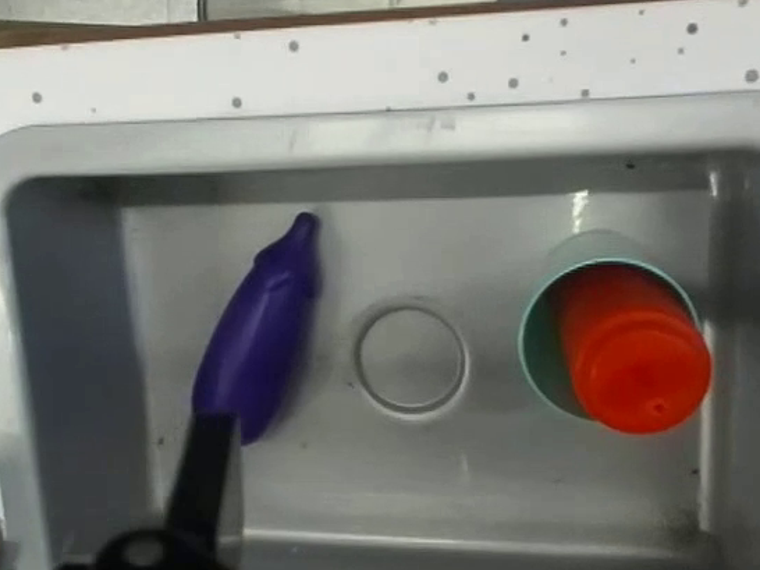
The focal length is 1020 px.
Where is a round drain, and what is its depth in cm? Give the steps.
Location: (411, 358)
Opposite edges: (354, 359), (466, 359)
Size in pixels = 466 − 354 = 112 px
True size ≈ 4.1 cm
Depth = focal length × true size / size in pixels = 1020 × 4.1 / 112 = 37.3 cm
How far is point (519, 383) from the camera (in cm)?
36.2
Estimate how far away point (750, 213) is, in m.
0.29
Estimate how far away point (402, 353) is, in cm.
37.0
